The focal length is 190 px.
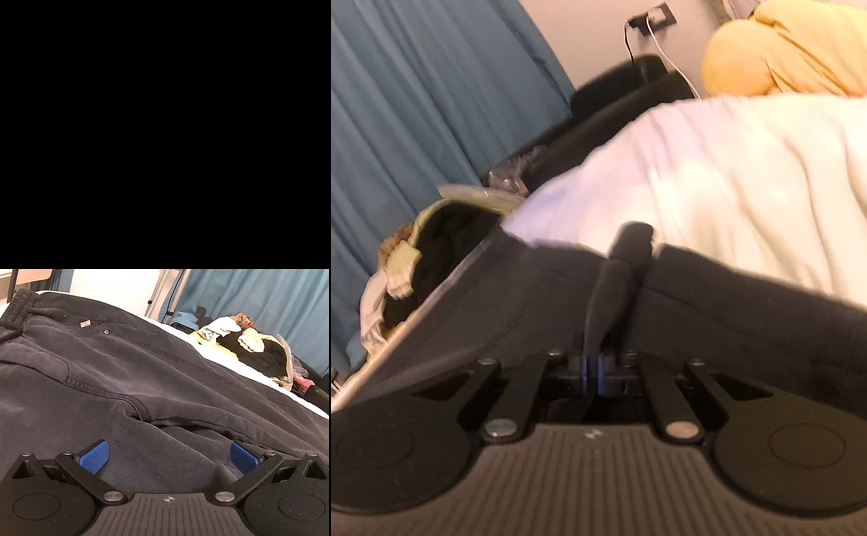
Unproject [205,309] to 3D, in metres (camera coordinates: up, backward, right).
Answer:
(0.720, -1.312, 0.311)

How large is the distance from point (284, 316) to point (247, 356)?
26.84 inches

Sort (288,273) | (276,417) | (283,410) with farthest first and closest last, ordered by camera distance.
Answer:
(288,273) → (283,410) → (276,417)

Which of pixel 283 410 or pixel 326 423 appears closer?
pixel 283 410

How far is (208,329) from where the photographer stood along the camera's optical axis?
41.60 inches

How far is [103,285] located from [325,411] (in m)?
1.91

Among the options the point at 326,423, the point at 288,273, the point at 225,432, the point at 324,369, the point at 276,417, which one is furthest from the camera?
the point at 324,369

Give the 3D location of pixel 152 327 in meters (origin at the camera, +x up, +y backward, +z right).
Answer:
(0.150, -0.362, -0.024)

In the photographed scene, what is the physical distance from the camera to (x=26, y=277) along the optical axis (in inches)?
25.28

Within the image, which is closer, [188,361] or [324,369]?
[188,361]

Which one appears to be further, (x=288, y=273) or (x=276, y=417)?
(x=288, y=273)

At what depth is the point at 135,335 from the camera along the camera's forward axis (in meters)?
0.34

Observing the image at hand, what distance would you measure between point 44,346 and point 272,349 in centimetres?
118.0

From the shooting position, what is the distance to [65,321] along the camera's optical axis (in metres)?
0.31

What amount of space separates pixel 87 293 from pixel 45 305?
1418 millimetres

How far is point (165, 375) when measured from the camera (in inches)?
11.97

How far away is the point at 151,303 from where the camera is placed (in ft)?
3.84

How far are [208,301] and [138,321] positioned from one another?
1159 mm

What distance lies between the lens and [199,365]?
0.35m

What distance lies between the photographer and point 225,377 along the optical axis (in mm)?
348

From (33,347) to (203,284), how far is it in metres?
1.33

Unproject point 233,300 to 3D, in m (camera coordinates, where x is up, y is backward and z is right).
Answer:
(0.770, -1.218, 0.523)

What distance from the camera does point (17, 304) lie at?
0.22 meters
